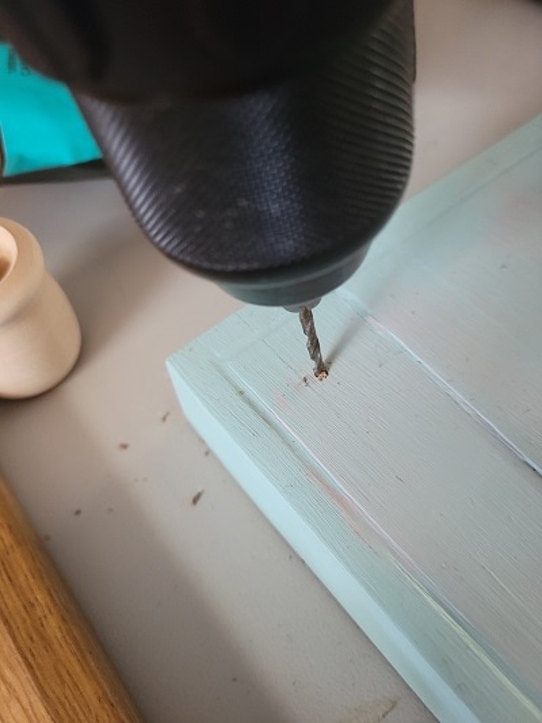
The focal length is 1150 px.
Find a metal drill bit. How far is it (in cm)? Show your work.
Position in the image: (312, 342)
Endpoints: (302, 307), (321, 379)
Apparent span = sqrt((321 - 302)^2 + (379 - 307)^2) = 74 px
True span ≈ 2.3 cm
Distance from the camera = focal length * true span / apparent span = 1150 * 2.3 / 74 = 35.7 cm
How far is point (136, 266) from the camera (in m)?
0.467
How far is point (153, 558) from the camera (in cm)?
38.8
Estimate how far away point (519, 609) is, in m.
0.333
